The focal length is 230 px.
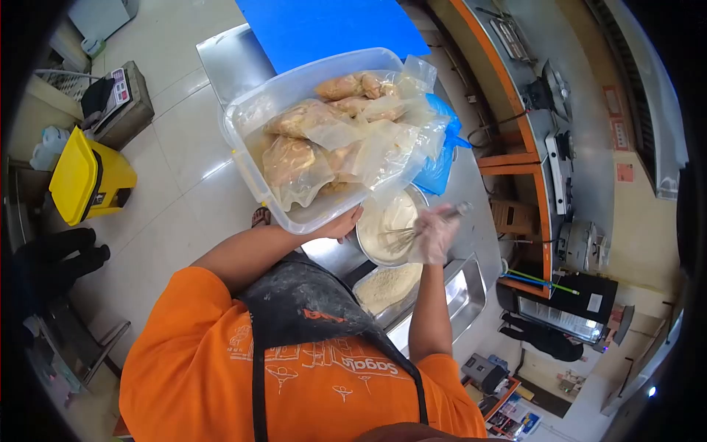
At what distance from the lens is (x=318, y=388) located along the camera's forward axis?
0.556 ft

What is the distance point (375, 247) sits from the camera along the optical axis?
1.995ft

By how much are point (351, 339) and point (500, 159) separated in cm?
175.6

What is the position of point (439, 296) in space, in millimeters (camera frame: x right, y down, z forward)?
(192, 163, 434)

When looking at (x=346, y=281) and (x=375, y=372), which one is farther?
(x=346, y=281)

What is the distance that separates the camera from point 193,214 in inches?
48.76

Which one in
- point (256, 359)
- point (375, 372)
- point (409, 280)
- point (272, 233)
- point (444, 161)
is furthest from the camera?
point (409, 280)

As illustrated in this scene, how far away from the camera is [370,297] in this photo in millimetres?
688

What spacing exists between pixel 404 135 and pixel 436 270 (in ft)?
0.906

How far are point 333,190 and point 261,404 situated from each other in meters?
0.437

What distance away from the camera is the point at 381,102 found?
0.389 metres

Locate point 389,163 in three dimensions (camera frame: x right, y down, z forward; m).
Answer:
(0.074, -0.102, 0.401)

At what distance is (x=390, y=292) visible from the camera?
696mm

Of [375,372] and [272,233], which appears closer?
[375,372]

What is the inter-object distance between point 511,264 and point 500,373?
140.1 cm

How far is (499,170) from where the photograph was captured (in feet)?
5.274

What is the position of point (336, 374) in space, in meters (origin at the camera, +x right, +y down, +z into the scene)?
(-0.013, 0.162, 0.199)

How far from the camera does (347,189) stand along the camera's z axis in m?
0.486

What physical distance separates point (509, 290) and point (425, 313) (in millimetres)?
2380

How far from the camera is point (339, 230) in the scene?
48.7 cm

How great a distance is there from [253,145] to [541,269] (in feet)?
7.955

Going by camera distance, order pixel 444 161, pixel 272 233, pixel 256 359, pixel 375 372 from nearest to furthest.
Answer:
1. pixel 256 359
2. pixel 375 372
3. pixel 272 233
4. pixel 444 161

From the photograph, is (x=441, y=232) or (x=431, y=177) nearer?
(x=441, y=232)
